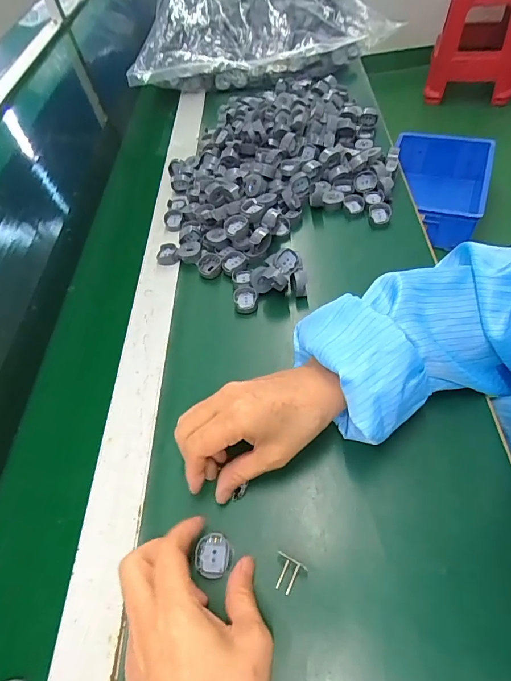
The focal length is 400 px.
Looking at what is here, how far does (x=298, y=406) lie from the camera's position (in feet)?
0.966

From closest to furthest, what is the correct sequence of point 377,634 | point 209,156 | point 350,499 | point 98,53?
point 377,634, point 350,499, point 209,156, point 98,53

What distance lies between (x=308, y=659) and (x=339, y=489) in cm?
11.2

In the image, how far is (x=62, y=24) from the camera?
1119 millimetres

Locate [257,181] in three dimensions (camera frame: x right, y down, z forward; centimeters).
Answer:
(0.3, -20.2, 50.6)

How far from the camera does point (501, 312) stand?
0.319 metres

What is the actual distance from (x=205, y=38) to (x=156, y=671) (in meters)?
0.863

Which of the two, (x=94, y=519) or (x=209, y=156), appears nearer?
(x=94, y=519)

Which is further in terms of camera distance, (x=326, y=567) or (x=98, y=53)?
(x=98, y=53)

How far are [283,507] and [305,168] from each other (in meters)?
0.405

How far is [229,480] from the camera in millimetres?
307

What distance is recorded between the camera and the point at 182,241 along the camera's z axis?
0.489m

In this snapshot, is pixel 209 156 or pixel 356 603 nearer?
pixel 356 603

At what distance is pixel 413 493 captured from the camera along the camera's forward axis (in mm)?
320

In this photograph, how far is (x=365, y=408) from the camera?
27.4cm

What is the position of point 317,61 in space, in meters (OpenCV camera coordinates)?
(0.107, -0.485, 0.690)

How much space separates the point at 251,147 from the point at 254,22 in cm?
33.5

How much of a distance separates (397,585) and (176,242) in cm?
41.4

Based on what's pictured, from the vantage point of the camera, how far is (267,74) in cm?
71.3

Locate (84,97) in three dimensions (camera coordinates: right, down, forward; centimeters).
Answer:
(-56.7, -80.7, 131.9)

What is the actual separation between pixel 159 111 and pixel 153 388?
2.072 feet

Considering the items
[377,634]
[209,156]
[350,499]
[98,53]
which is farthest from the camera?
[98,53]

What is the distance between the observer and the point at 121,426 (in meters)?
0.372
